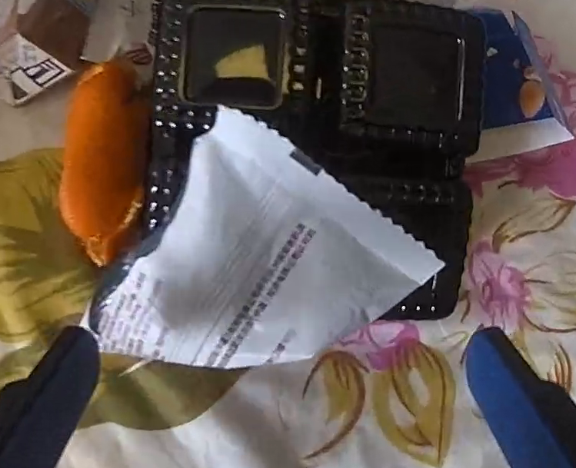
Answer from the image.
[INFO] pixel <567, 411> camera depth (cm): 7.7
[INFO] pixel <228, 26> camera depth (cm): 12.4
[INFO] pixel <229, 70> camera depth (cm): 12.6
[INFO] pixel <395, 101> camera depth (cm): 13.2
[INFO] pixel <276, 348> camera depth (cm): 11.8
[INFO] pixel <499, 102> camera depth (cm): 16.4
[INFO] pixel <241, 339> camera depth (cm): 12.0
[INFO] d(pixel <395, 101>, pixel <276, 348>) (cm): 7.7
